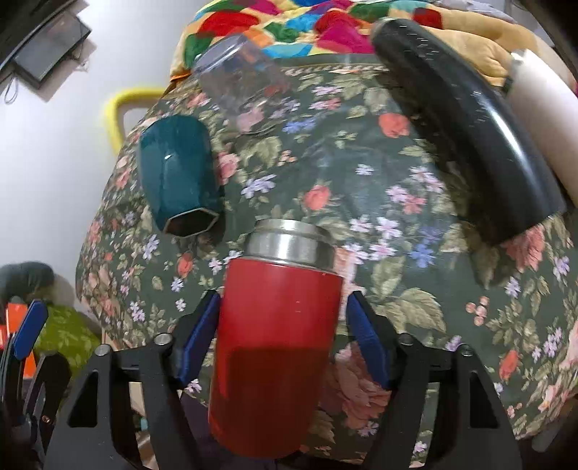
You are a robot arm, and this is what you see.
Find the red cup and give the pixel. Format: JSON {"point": [275, 347]}
